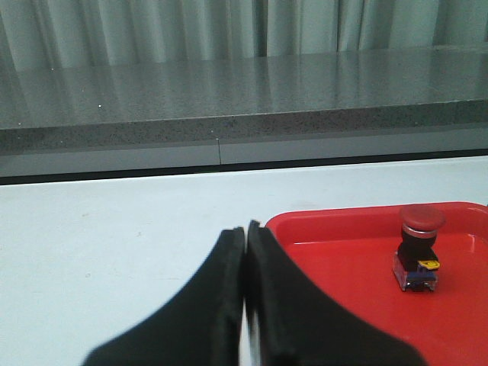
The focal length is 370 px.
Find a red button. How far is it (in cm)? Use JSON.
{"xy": [422, 217], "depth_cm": 33.4}
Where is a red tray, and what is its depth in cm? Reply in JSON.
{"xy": [343, 248], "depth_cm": 41.8}
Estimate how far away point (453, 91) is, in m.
0.626
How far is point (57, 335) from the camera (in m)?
0.335
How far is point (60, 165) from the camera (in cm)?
61.5
